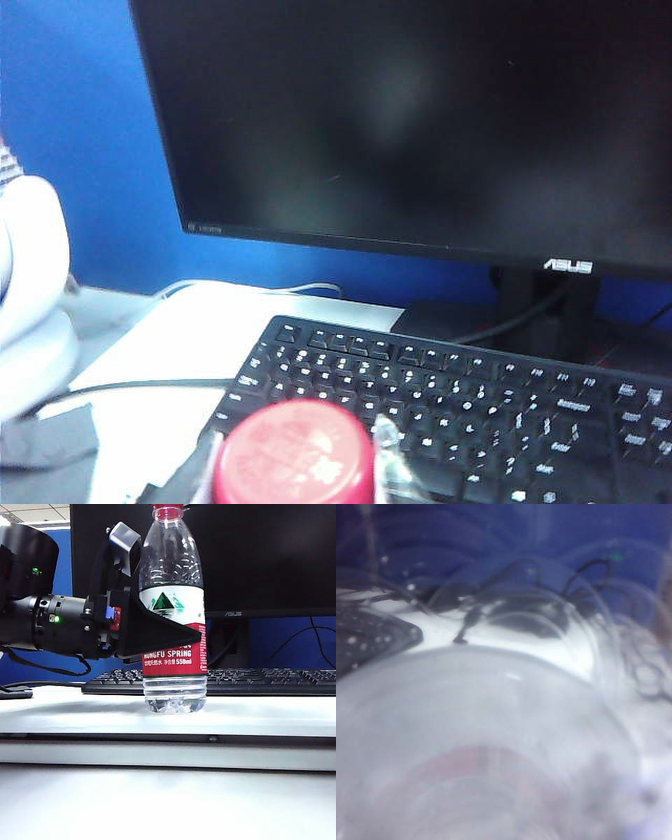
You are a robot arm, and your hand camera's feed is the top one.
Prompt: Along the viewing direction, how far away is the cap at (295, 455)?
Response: 90 millimeters.

